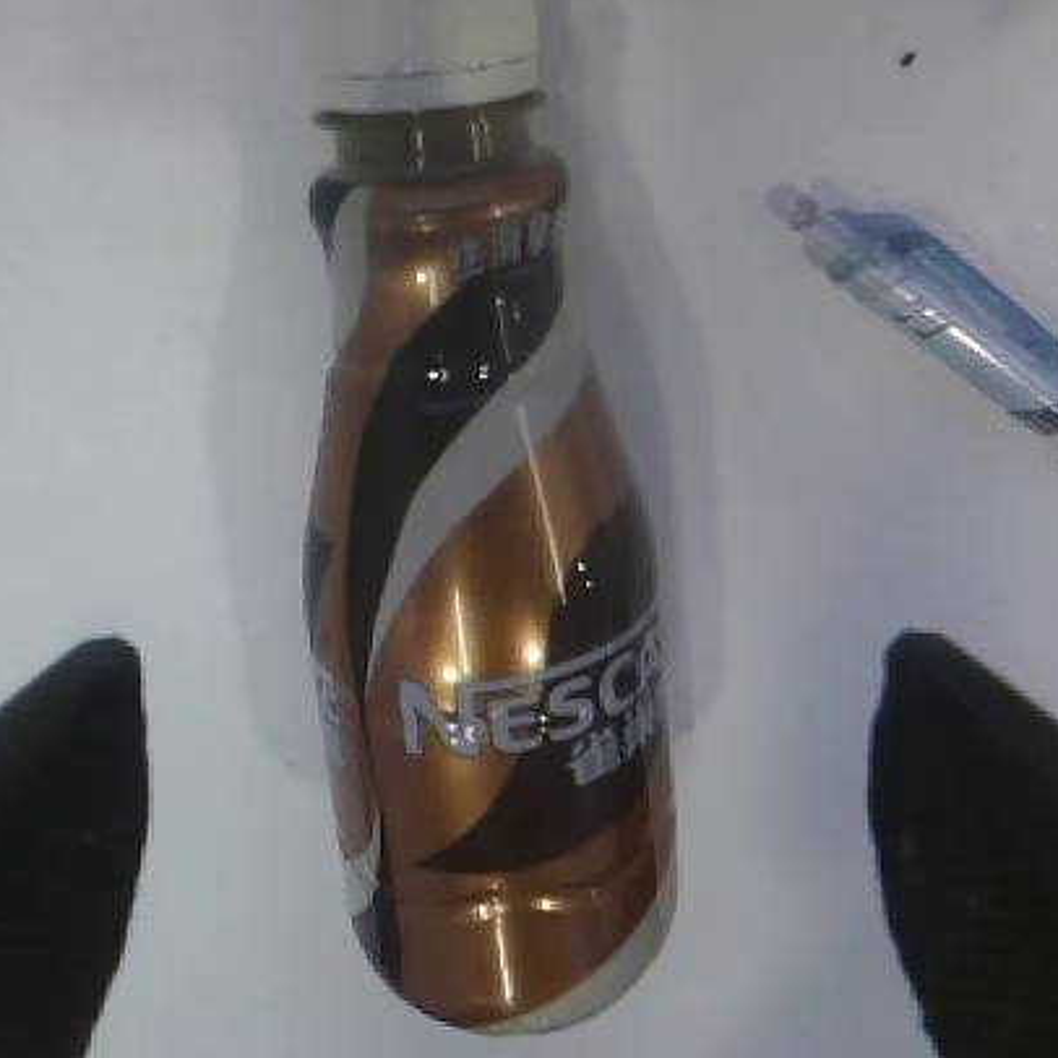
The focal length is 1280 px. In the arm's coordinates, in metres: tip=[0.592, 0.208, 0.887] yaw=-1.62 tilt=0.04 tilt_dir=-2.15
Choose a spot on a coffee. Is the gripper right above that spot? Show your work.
Coffee: pixel (480, 639)
Going straight down, the gripper lands at: (492, 450)
Offset right in the picture ≈ -0.002 m
Offset up in the picture ≈ -0.027 m
Picture right, in the arm's axes = (cos(yaw), sin(yaw)) = (cos(-1.62), sin(-1.62)) = (-0.049, -0.999)
Picture up, in the arm's axes = (-sin(yaw), cos(yaw)) = (0.999, -0.049)
Move = offset right × picture right + offset up × picture up = -0.002 × (-0.049, -0.999) + (-0.027) × (0.999, -0.049) = (-0.027, 0.003) m
Goal = tip + move = (0.592, 0.208) + (-0.027, 0.003) = (0.565, 0.211) m
Length of the move = √((-0.027)² + 0.003²) = 0.027 m
Lined up (within 0.02 m)? 0.027 ≥ 0.02, so no
